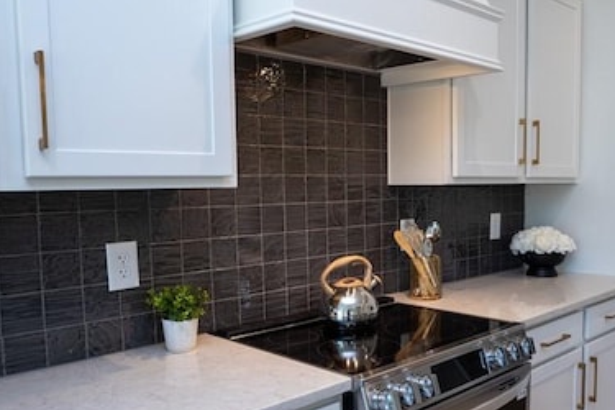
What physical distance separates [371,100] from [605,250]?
1.36 meters

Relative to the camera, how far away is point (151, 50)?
53.9 inches

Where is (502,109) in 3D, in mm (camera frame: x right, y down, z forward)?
(770, -379, 2302)

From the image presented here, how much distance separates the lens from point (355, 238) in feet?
7.36

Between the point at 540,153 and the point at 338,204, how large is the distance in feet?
3.20

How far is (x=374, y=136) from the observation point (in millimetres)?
2301

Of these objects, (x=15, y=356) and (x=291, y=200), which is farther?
(x=291, y=200)

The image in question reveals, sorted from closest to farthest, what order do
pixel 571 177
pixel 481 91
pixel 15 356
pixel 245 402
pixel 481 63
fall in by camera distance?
pixel 245 402 < pixel 15 356 < pixel 481 63 < pixel 481 91 < pixel 571 177

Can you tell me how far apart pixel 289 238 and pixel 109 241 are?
0.59 m

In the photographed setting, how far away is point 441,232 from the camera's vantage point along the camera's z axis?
2557 millimetres

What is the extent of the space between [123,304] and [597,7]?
238 centimetres

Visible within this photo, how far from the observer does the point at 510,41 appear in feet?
7.59

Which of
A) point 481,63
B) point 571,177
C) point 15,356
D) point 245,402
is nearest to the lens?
point 245,402

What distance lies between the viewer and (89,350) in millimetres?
1638

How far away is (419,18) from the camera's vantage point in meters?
1.67

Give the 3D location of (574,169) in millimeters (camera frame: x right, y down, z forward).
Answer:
(1265, -169, 2711)

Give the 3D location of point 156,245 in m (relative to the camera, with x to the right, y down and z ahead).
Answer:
(-0.42, 0.12, 1.75)

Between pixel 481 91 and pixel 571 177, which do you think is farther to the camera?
pixel 571 177

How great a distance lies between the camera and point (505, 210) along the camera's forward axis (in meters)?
2.91

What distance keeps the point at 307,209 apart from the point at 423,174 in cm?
46

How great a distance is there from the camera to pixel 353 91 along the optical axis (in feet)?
7.28

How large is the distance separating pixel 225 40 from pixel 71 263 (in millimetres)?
684
